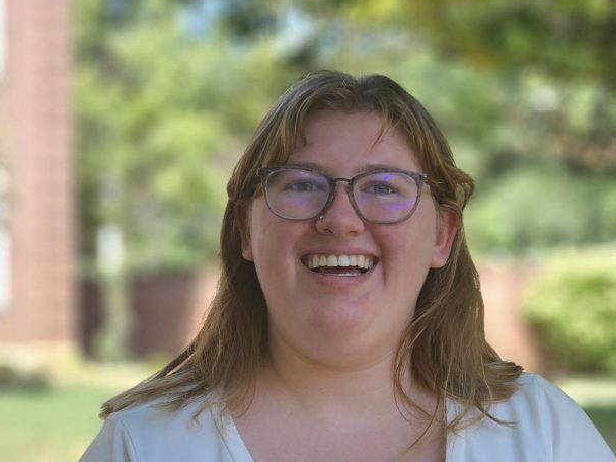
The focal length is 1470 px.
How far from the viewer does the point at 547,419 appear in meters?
2.02

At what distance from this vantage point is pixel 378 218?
199 centimetres

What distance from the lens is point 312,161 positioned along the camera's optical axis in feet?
6.54

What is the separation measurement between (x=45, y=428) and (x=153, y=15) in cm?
2553

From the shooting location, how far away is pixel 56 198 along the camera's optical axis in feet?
80.5

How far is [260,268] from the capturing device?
2026mm

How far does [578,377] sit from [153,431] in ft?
76.1

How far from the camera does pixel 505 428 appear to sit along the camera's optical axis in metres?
2.01

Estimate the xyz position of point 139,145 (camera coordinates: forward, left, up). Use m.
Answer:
(33.07, 3.76, 1.90)

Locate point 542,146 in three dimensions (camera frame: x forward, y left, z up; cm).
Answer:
(4203, -669, 241)

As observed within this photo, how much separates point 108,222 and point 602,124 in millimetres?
13577

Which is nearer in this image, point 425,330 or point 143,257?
point 425,330

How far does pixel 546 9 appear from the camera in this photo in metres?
15.0

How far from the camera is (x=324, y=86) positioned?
2006mm

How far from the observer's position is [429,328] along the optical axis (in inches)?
84.9

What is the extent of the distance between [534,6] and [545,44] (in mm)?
393

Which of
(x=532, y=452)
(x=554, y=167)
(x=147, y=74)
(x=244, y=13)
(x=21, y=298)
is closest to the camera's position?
(x=532, y=452)

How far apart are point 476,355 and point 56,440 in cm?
1225

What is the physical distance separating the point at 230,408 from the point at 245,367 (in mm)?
82

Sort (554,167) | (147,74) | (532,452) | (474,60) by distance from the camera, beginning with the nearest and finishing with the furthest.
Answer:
(532,452) < (474,60) < (147,74) < (554,167)

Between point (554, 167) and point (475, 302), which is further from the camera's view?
point (554, 167)

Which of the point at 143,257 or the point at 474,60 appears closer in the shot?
the point at 474,60

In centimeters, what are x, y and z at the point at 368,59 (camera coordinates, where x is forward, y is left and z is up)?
(3666, -149, 424)
